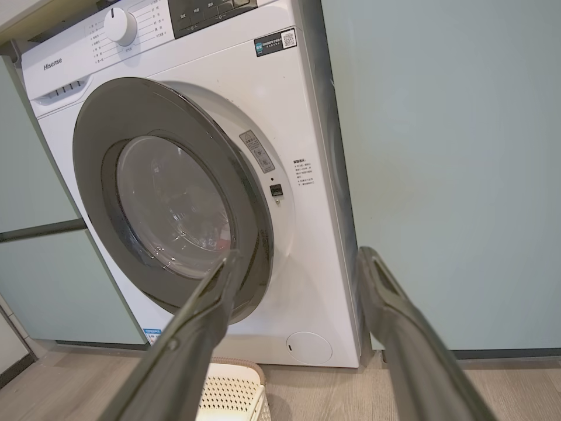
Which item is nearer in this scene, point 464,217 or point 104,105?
point 464,217

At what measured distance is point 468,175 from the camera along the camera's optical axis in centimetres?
44.7

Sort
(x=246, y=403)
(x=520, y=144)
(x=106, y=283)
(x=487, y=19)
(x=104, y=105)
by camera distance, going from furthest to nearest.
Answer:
(x=106, y=283) > (x=246, y=403) > (x=104, y=105) > (x=520, y=144) > (x=487, y=19)

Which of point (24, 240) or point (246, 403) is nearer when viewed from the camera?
point (246, 403)

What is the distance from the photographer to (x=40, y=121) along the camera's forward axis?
2.050ft

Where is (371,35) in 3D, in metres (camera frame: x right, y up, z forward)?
(0.138, 0.263, 0.413)

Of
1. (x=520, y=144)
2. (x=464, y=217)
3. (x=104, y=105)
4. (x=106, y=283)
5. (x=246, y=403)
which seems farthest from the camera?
(x=106, y=283)

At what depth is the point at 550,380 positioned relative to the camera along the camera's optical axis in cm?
54.2

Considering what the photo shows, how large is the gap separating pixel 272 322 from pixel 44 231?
65.7 centimetres

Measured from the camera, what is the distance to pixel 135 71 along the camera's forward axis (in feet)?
1.75

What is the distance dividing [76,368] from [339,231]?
1.05 meters

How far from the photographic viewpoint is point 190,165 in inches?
22.86

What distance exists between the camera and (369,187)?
0.49 m

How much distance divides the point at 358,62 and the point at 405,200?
0.789 feet

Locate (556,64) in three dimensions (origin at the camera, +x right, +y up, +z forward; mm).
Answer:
(394, 210, 365)

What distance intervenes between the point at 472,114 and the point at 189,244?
0.61 m

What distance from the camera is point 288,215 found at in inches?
22.28

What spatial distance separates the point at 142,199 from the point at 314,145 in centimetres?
41.9

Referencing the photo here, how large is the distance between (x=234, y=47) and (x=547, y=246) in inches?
24.94

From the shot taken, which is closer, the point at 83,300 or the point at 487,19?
the point at 487,19

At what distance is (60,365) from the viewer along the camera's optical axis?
3.330 ft

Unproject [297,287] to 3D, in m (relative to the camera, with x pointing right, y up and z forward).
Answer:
(0.039, -0.167, 0.612)

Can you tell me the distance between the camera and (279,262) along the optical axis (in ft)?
1.98
